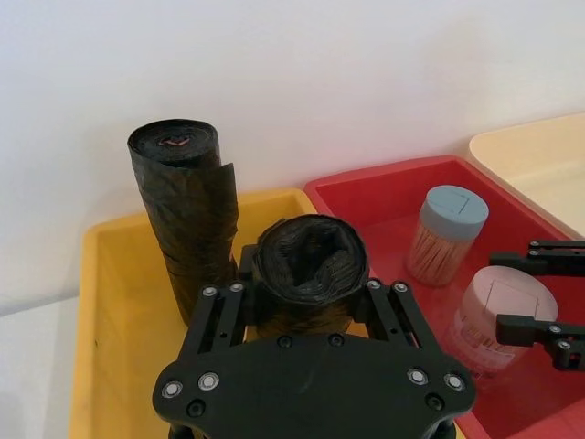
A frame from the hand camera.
Compute the depth of the spot at (x=52, y=369) in camera coordinates. Use cm. Tell me briefly. About 24.7 centimetres from the camera.
Compute the depth of the garbage bag at (x=310, y=275) in camera coordinates. Use cm. Tell me briefly. About 15.2 centimetres from the camera.
Compute the depth of the spot at (x=325, y=168) in camera coordinates. Use cm. Tell me briefly. About 34.4 centimetres from the camera.
Compute the depth of the spot at (x=347, y=283) in camera coordinates. Use cm. Tell me briefly. About 14.4 centimetres from the camera.
Compute the depth of the spot at (x=394, y=114) in camera coordinates. Use cm. Tell me briefly. About 34.2 centimetres from the camera.
Compute the depth of the spot at (x=209, y=219) in camera coordinates. Use cm. Tell me briefly. About 20.5 centimetres from the camera.
What's the camera's distance to the spot at (x=506, y=313), in cm? Answer in a sentence. It's about 21.7 centimetres away.
Distance of the spot at (x=325, y=168) relative to the garbage bag at (x=310, y=275), in cm? Answer in a sentence. I'd say 20.7 centimetres.
